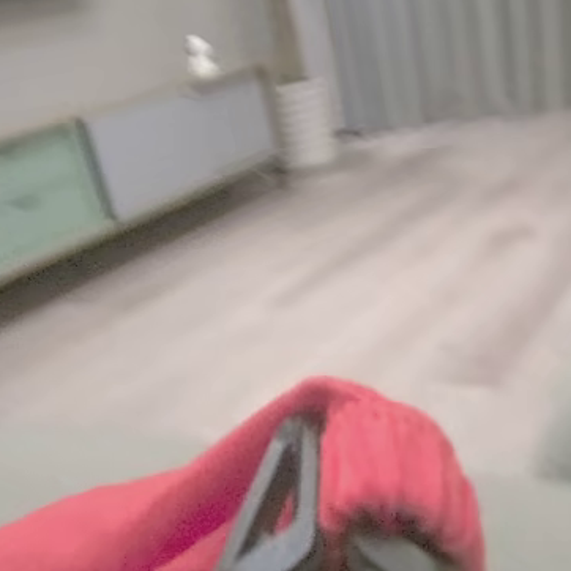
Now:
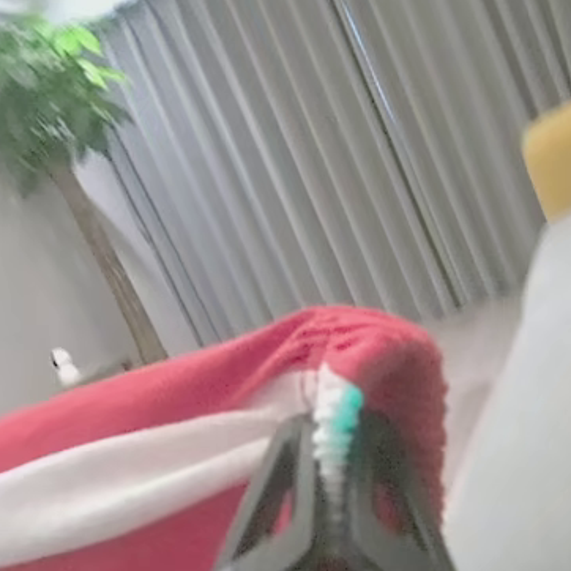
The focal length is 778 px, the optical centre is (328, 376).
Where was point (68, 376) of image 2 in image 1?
[201, 68]
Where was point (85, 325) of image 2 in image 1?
[228, 17]
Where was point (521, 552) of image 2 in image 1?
out of view
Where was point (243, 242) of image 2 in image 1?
out of view
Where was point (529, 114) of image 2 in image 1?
out of view
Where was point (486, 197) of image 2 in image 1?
out of view
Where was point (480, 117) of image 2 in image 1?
out of view
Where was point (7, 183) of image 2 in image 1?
out of view
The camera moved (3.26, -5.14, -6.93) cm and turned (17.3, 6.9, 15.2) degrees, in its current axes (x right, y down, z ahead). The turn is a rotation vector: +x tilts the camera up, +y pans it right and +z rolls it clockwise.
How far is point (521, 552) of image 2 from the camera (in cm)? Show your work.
In image 1: out of view, so can't triangulate
Depth ≈ 59.8 cm
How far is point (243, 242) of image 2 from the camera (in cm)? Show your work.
In image 1: out of view, so can't triangulate
Depth ≈ 405.6 cm
